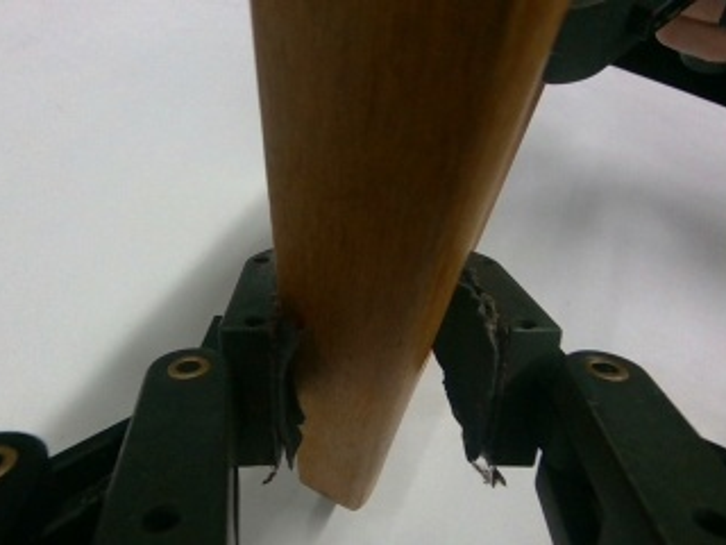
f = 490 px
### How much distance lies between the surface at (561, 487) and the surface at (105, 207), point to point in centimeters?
22.6 cm

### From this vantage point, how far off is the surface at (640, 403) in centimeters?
6.7 cm

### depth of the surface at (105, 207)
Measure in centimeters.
22.8 cm

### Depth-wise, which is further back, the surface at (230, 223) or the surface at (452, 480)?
the surface at (230, 223)

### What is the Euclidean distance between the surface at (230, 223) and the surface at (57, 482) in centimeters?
18.7 cm

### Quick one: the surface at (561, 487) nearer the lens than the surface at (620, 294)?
yes

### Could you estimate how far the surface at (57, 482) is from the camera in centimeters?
5.8 cm

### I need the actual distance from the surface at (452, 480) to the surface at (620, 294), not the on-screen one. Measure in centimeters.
13.7 cm

